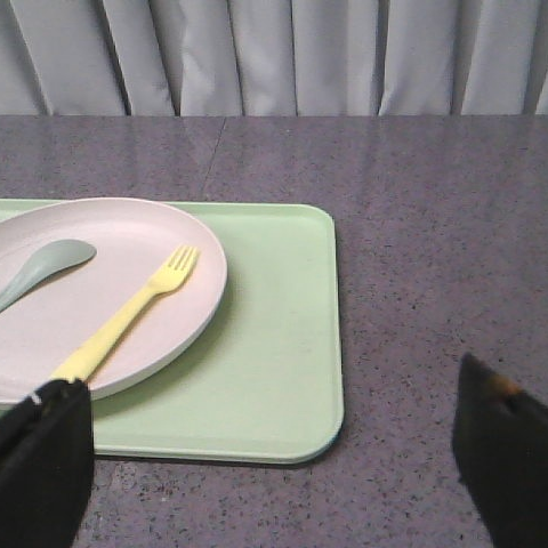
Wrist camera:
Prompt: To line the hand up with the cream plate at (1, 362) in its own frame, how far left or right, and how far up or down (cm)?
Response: left by 17.6 and down by 12.6

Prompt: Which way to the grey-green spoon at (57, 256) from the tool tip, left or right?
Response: left

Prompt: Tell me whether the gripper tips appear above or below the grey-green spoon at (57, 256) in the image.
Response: below

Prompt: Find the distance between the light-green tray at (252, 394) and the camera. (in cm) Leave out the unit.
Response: 35.4

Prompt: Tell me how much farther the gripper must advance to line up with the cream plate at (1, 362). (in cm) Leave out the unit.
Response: 23.2

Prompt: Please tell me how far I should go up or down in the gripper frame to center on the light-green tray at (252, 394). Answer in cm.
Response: down by 13.2

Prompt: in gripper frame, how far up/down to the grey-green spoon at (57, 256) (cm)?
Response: down by 8.3

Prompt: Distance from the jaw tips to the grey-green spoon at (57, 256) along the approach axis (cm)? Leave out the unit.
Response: 32.2

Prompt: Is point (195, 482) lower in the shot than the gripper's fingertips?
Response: yes

